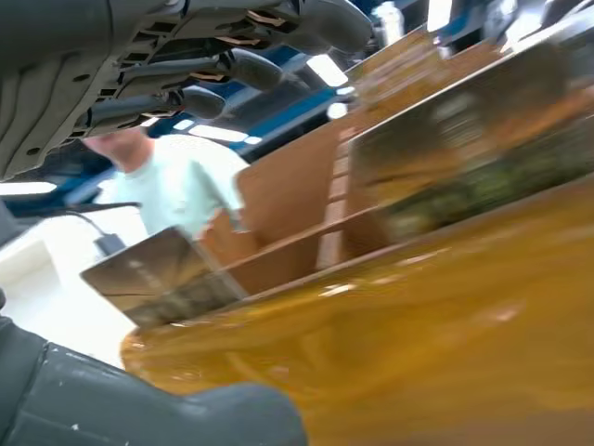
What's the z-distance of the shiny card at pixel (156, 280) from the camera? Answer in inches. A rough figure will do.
I'd say 5 inches.
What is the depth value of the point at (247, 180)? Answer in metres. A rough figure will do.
It's about 0.27 metres away.
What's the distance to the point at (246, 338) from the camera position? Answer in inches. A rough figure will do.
The point at (246, 338) sits about 5 inches away.
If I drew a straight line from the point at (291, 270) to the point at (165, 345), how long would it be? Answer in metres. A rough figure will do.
Around 0.05 metres.
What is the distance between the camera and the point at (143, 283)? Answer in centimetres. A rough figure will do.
13 centimetres, roughly.
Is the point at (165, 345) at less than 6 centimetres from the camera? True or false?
false
